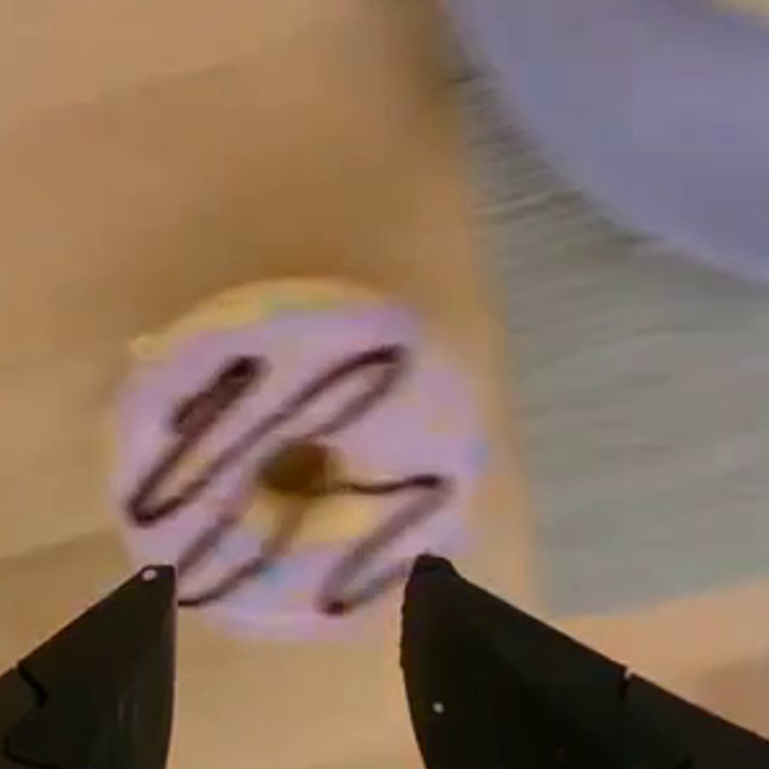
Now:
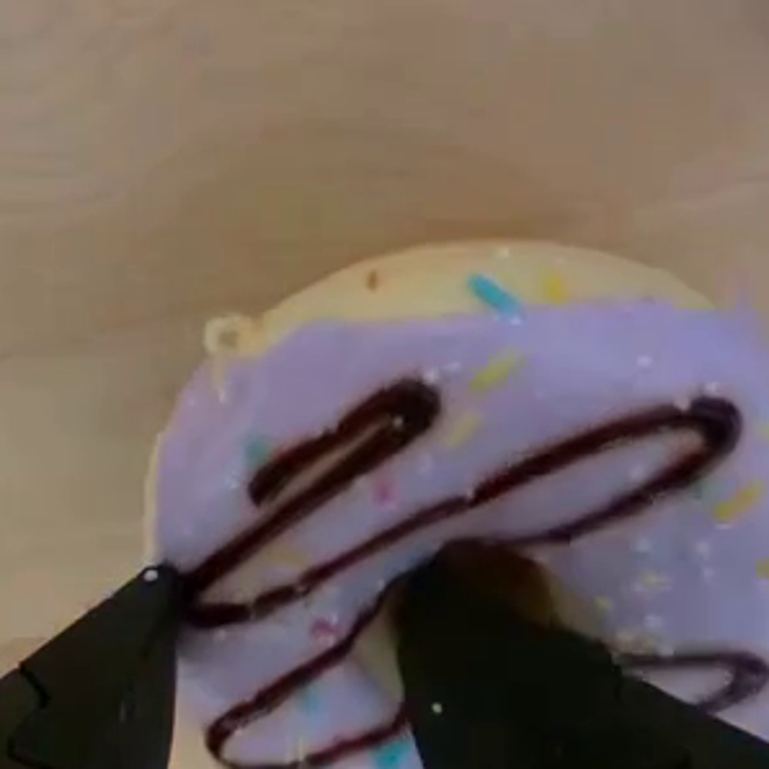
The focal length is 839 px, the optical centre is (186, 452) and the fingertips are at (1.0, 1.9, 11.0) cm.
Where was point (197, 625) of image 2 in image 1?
[148, 518]
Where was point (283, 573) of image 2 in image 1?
[194, 471]
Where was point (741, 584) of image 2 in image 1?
[424, 439]
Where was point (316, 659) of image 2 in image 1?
[218, 521]
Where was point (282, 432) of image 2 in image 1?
[181, 393]
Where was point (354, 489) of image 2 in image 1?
[224, 418]
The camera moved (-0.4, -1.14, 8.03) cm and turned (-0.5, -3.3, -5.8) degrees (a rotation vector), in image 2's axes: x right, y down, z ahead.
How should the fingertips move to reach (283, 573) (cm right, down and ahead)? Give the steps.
Match in image 1: (194, 471)
Lens distortion: small
With the camera's turn undone = (194, 471) rotated by (0.5, 3.3, 5.8) degrees = (241, 467)
Parallax in y = 467 - 573 = -106 px
Pixels from centre = 467 - 452 = 15 px
Depth = (focal length * move down - pixels from centre * move ahead) / parallax = (839 * (-1.14) - 15 * 8.03) / (-106) = (-956.46 - 120.45) / (-106) = -1076.91 / (-106) = 10.2 cm
Right of the camera = (x - centre x) * depth / focal length = (283 - 186) * 10.2 / 839 = 1.2 cm
Down from the camera = (y - centre y) * depth / focal length = (573 - 452) * 10.2 / 839 = 1.5 cm
Offset = (right, down, depth) - fingertips = (1.2, 1.5, 10.2) - (1.0, 1.9, 11.0) = (0.2, -0.4, -0.8) cm
If I closed now, would that point be between the fingertips? yes
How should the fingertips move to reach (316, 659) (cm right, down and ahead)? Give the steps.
Match in image 1: (218, 521)
Lens distortion: small
With the camera's turn undone = (218, 521) rotated by (0.5, 3.3, 5.8) degrees = (260, 519)
Parallax in y = 519 - 659 = -140 px
Pixels from centre = 519 - 452 = 67 px
Depth = (focal length * move down - pixels from centre * move ahead) / parallax = (839 * (-1.14) - 67 * 8.03) / (-140) = (-956.46 - 538.01) / (-140) = -1494.47 / (-140) = 10.7 cm
Right of the camera = (x - centre x) * depth / focal length = (316 - 186) * 10.7 / 839 = 1.7 cm
Down from the camera = (y - centre y) * depth / focal length = (659 - 452) * 10.7 / 839 = 2.6 cm
Offset = (right, down, depth) - fingertips = (1.7, 2.6, 10.7) - (1.0, 1.9, 11.0) = (0.7, 0.7, -0.3) cm
If I closed now, would that point be between the fingertips? yes
